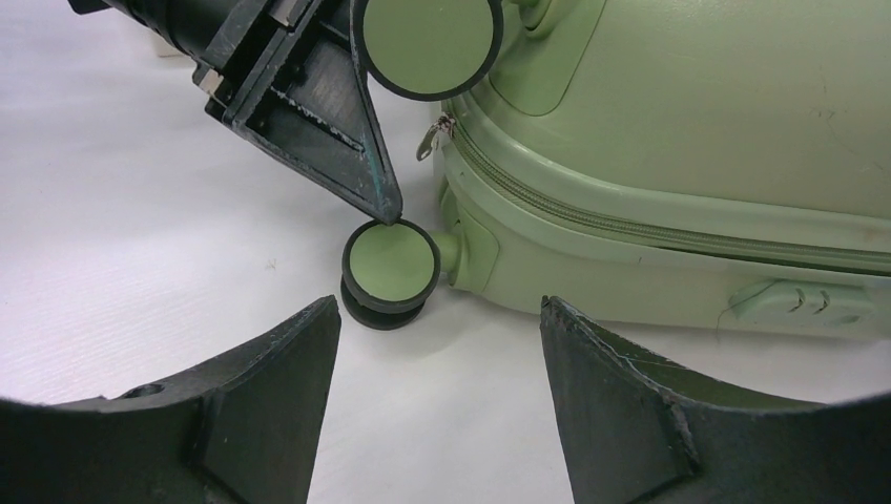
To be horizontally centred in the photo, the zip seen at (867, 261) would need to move left.
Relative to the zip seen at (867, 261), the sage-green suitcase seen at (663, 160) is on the left in the image.
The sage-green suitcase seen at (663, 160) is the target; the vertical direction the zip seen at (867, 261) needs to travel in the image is up.
